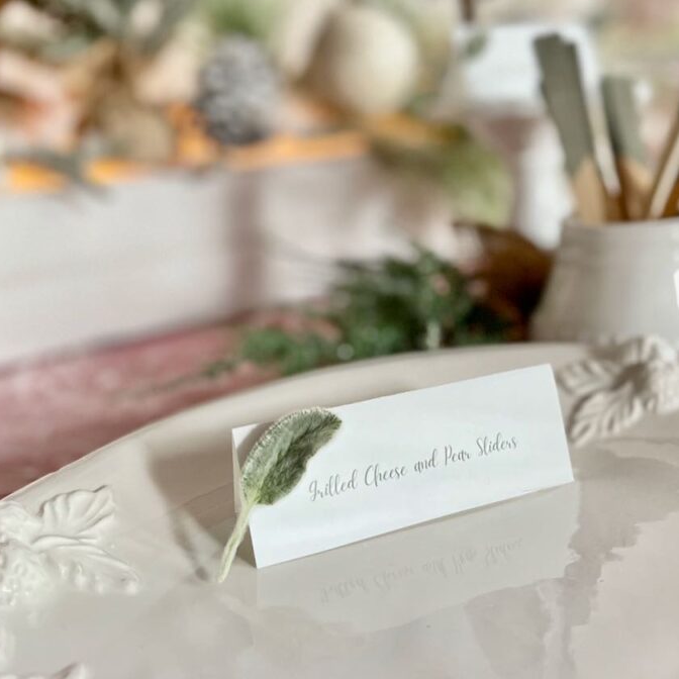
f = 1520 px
depth from camera for the white ceramic jar
In mm, please. Roughly is fine. Just the number.
Answer:
607
Let me know the depth of the white pumpkin at x=364, y=62. In mm, please. Roughly is fine. Just the number.
Answer:
889
